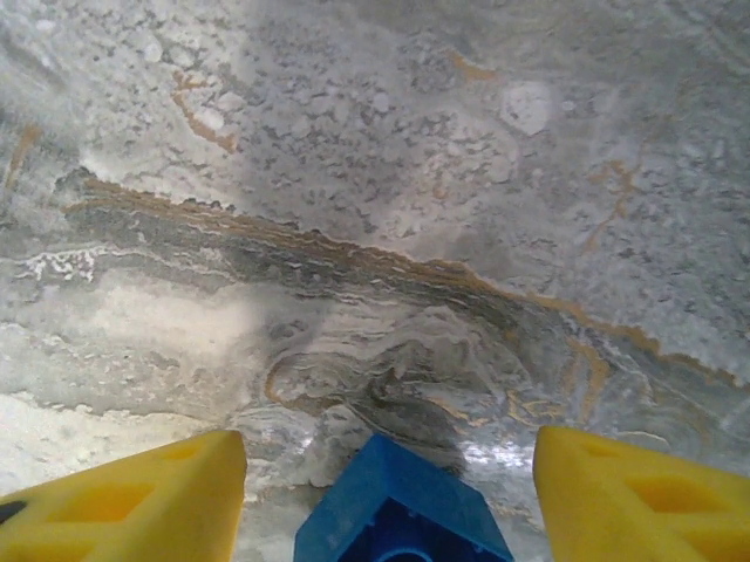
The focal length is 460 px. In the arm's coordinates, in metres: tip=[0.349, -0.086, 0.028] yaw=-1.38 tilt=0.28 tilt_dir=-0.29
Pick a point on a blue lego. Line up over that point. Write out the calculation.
Blue lego: pixel (394, 508)
Where the gripper would land: (387, 454)
Error right in the image ≈ 0.001 m
Error up in the image ≈ -0.007 m
Image right, in the arm's axes = (cos(yaw), sin(yaw)) = (cos(-1.38), sin(-1.38)) = (0.190, -0.982)
Image up, in the arm's axes = (-sin(yaw), cos(yaw)) = (0.982, 0.190)
Move = error right · image right + error up · image up = 0.001 · (0.190, -0.982) + (-0.007) · (0.982, 0.190) = (-0.007, -0.002) m
Target = tip + move = (0.349, -0.086) + (-0.007, -0.002) = (0.342, -0.088) m
Distance to move = √((-0.007)² + (-0.002)²) = 0.007 m
Lined up to begin with (within 0.02 m)? 0.007 < 0.02, so yes
